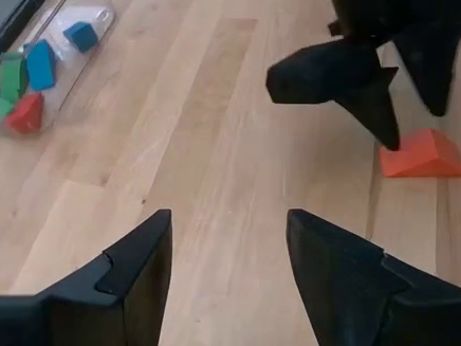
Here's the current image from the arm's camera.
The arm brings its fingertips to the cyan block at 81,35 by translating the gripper 16 cm left, 7 cm up and 38 cm forward.
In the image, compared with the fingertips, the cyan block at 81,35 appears higher.
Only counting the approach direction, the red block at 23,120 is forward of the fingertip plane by 28 cm.
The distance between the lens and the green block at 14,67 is 43 cm.
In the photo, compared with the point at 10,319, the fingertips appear higher.
